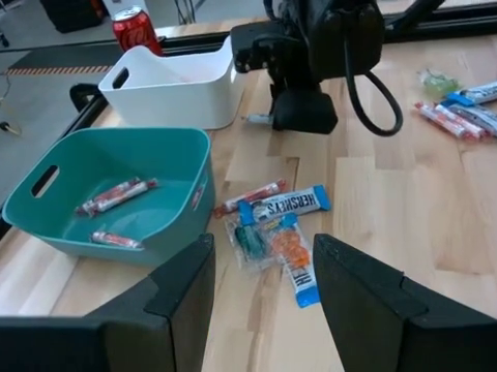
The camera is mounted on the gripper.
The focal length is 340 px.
Query: Camera distance of the teal plastic tray?
Result: approximately 42.8 cm
Query: Does a 9 cm opening suffice to grasp the teal plastic tray across its width? Write 1 for yes and 0 for no.
Result: 0
